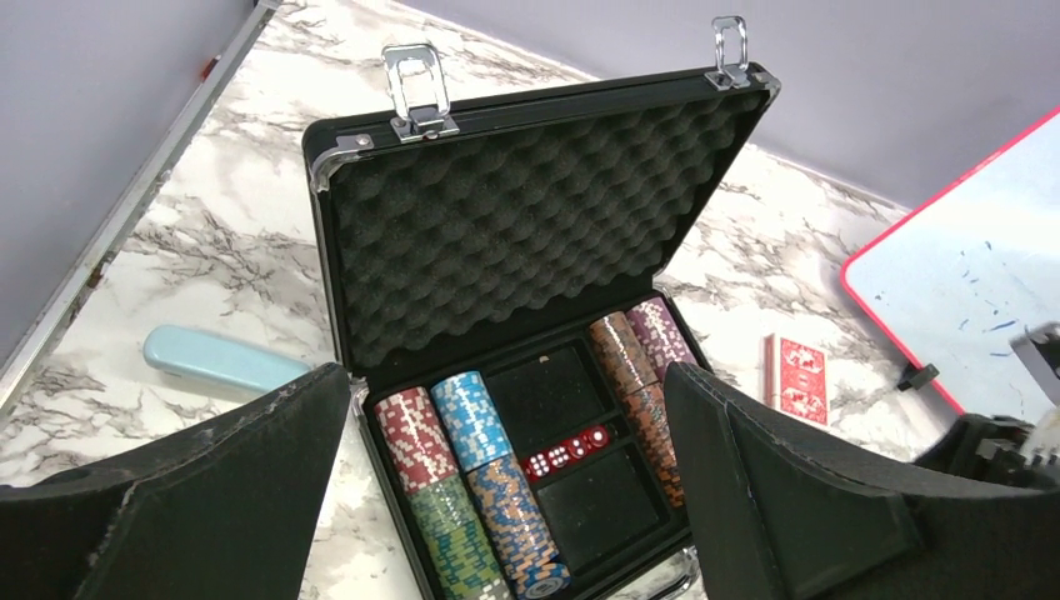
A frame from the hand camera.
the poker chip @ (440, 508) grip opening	37 mm.
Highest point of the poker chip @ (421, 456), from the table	47 mm.
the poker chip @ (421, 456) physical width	37 mm.
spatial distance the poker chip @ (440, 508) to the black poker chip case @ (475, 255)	170 mm.
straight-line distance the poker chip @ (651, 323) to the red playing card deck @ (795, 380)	177 mm.
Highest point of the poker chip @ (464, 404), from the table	47 mm.
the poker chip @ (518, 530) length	76 mm.
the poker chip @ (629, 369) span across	37 mm.
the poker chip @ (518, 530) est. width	39 mm.
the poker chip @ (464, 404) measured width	36 mm.
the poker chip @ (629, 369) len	66 mm.
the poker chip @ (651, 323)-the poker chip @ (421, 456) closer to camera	The poker chip @ (421, 456).
